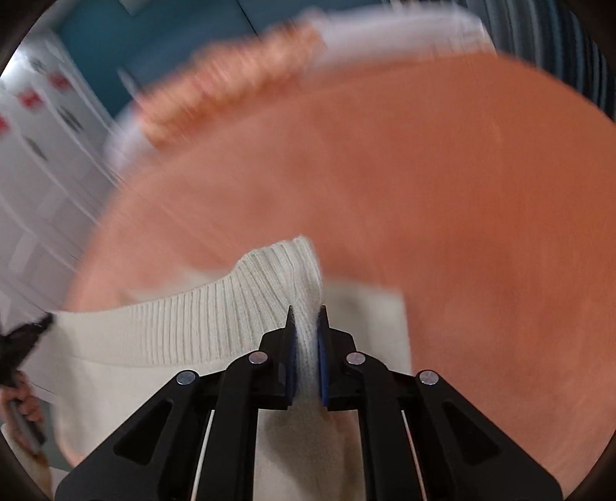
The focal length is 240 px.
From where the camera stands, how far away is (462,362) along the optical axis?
119 mm

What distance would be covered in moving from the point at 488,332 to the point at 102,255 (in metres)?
0.750

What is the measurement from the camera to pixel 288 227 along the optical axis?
0.788 feet

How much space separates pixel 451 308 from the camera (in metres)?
0.141

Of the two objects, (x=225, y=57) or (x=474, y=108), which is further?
(x=225, y=57)

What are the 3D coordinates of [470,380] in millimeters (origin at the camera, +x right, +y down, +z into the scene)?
(106, 84, 110)

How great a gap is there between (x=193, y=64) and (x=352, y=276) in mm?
901

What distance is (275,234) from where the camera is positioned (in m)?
0.242

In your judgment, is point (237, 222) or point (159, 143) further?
point (159, 143)

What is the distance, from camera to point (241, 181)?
330 mm

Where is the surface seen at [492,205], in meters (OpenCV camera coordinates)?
(0.169, -0.041, 0.166)

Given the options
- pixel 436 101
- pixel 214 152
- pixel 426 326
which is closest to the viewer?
pixel 426 326

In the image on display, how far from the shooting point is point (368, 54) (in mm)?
511

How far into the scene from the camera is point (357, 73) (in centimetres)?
45.4

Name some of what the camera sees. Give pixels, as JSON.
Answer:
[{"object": "garment", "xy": [184, 328]}]

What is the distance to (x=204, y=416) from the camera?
0.200 ft

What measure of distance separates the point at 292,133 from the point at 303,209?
186 millimetres

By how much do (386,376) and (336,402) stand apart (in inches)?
0.72
